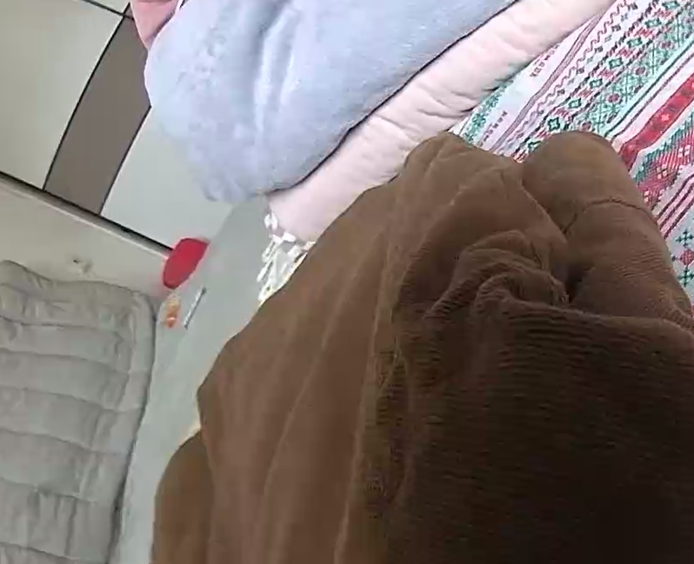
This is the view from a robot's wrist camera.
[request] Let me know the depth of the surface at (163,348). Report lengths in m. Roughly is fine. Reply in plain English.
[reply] Around 1.3 m.
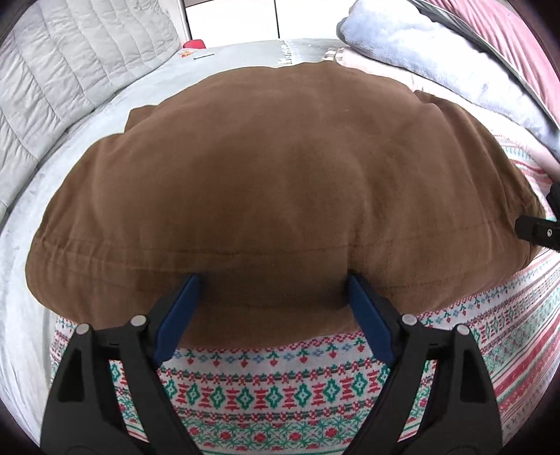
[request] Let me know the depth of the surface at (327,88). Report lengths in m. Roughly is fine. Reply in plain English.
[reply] Around 0.2 m.
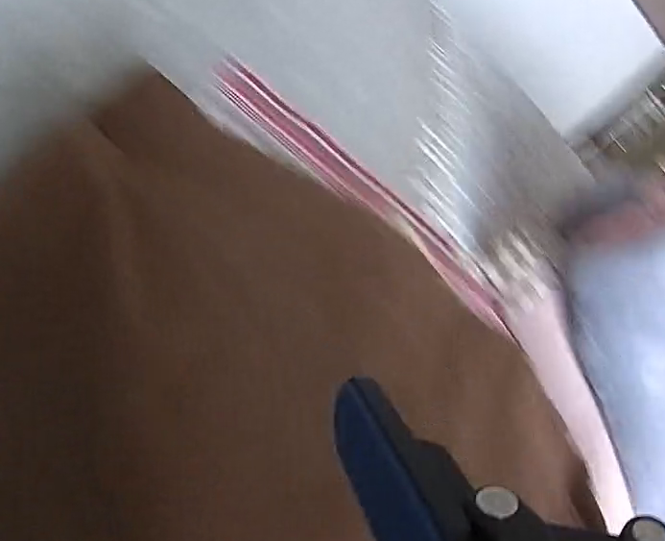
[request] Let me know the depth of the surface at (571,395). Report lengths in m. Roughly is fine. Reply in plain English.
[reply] Around 0.6 m.
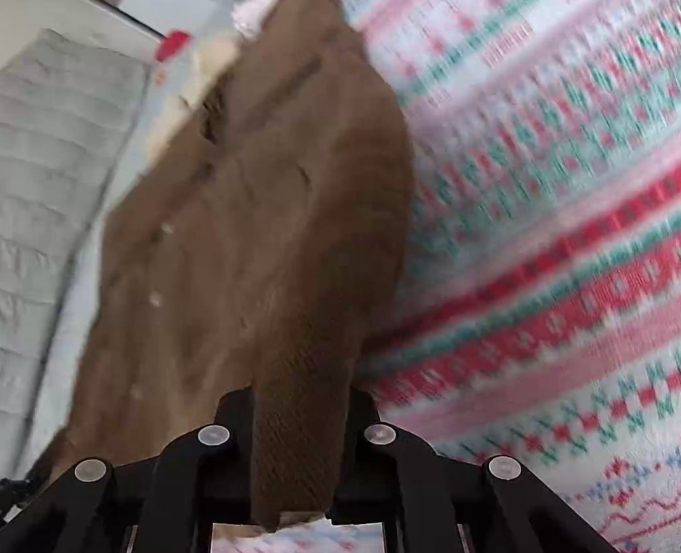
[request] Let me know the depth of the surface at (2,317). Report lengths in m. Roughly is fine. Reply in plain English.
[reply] Around 0.7 m.
